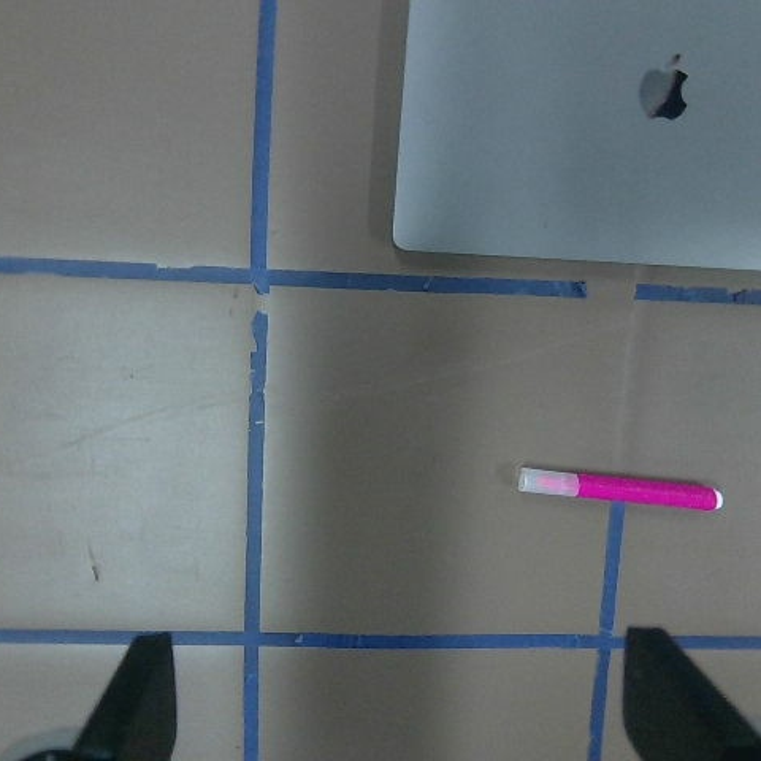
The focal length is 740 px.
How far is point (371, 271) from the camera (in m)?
0.456
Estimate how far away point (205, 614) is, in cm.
49.0
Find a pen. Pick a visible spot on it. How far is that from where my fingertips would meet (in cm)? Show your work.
Where the fingertips would meet: at (394, 647), depth ≈ 16.0 cm
Pen: at (620, 490), depth ≈ 47.7 cm
Forward = object depth - fingertip depth = 47.7 - 16.0 = 31.7 cm
Right of the fingertips ≈ 17.1 cm
Down from the fingertips ≈ 1.2 cm
Total distance = √(forward² + right² + down²) = √(31.7² + 17.1² + 1.2²) = 36.0 cm
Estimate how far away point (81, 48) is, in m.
0.428
